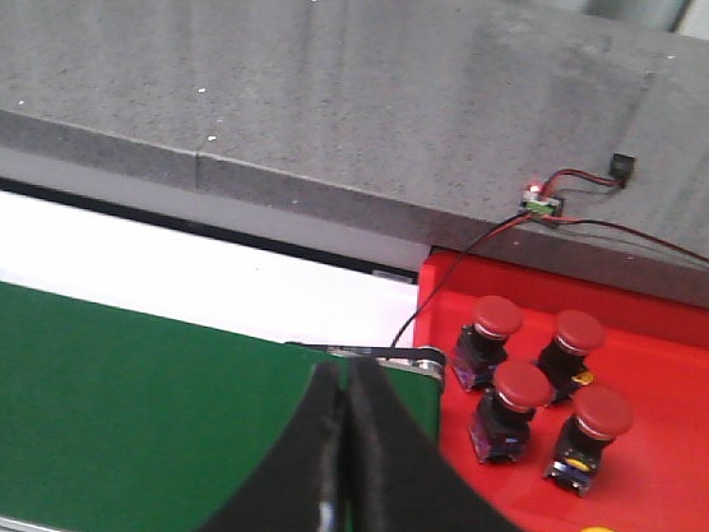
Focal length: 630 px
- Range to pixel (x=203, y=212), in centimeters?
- Looks like 58.7 cm.
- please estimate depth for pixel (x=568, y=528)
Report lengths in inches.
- 15.8 in, roughly.
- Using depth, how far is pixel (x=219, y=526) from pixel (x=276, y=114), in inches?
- Looks like 22.3 in.
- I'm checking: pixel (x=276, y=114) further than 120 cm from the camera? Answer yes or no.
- No
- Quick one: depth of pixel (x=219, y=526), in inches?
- Depth: 2.6 in.
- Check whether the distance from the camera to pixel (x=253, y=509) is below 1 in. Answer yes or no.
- No
